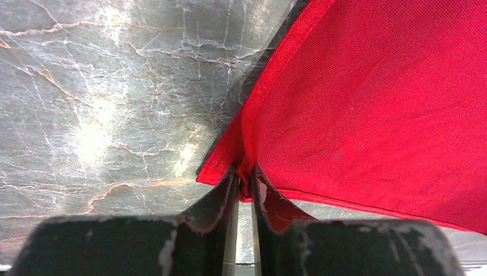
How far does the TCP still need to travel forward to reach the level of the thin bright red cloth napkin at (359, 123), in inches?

0.6 in

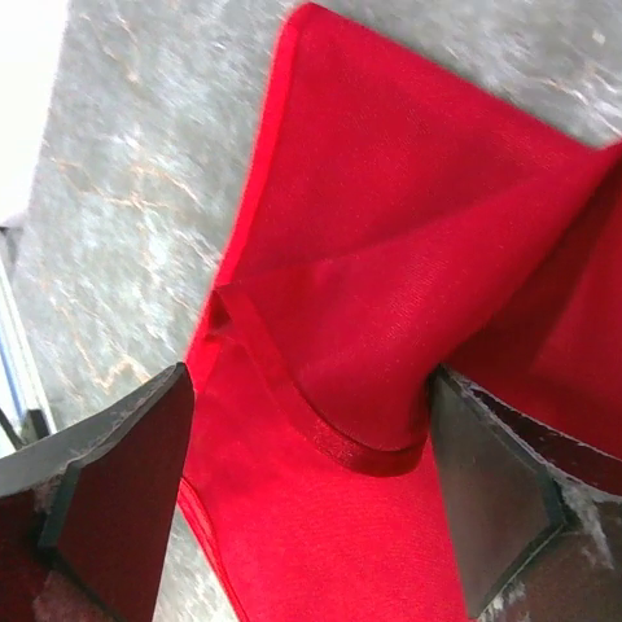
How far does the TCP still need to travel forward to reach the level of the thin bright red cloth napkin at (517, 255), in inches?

0.4 in

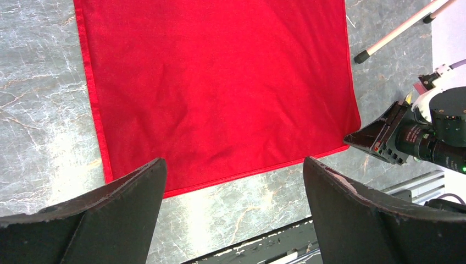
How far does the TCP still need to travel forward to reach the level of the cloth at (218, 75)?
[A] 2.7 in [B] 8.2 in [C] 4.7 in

B

